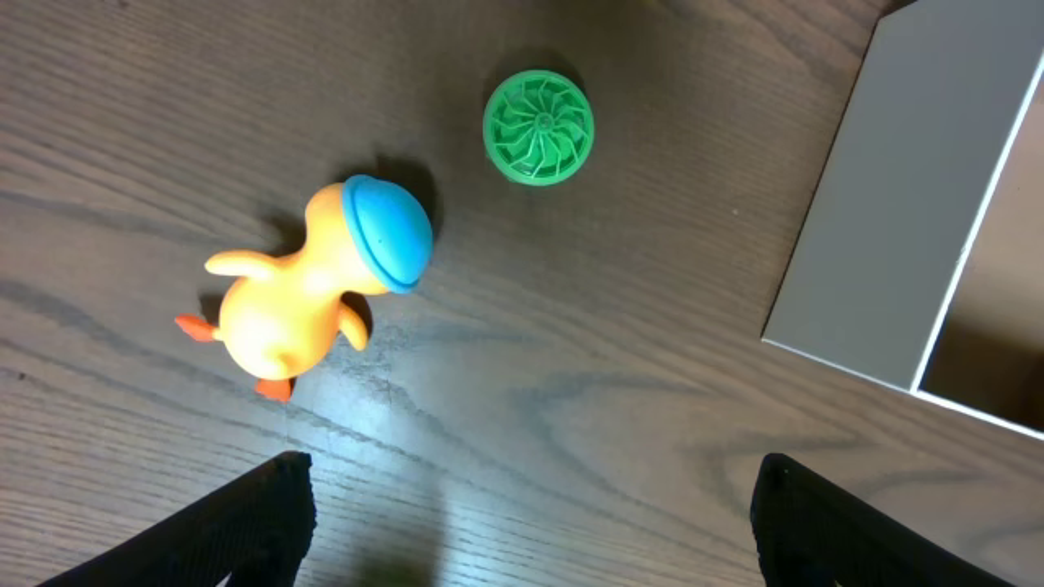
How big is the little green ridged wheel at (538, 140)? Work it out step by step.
Actual size ~ 5.1 cm
Opposite edges: (538, 70), (538, 185)
Apparent size = 185 - 70 = 115 px
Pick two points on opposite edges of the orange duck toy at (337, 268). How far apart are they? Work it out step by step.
Actual size ~ 9.9 cm
Opposite edges: (225, 345), (422, 212)
Apparent size = sqrt((422 - 225)**2 + (345 - 212)**2) = 238 px
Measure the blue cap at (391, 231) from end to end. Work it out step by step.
Actual size ~ 5.0 cm
Opposite edges: (363, 175), (417, 283)
Apparent size = sqrt((417 - 363)**2 + (283 - 175)**2) = 121 px
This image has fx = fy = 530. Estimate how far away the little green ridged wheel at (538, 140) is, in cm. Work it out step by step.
Depth = focal length * actual size / apparent size = 530 * 5.1 / 115 = 23.5 cm
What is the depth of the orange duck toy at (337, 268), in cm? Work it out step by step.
Depth = focal length * actual size / apparent size = 530 * 9.9 / 238 = 22.0 cm
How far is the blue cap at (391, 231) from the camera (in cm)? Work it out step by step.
Depth = focal length * actual size / apparent size = 530 * 5.0 / 121 = 21.9 cm
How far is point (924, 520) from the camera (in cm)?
33.0
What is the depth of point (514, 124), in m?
0.238
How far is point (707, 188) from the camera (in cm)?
28.3
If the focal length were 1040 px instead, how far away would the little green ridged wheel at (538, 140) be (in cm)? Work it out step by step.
Depth = focal length * actual size / apparent size = 1040 * 5.1 / 115 = 46.1 cm
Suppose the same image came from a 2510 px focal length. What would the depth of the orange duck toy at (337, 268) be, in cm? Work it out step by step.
Depth = focal length * actual size / apparent size = 2510 * 9.9 / 238 = 104.4 cm
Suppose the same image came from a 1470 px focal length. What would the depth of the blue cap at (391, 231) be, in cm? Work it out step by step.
Depth = focal length * actual size / apparent size = 1470 * 5.0 / 121 = 60.7 cm
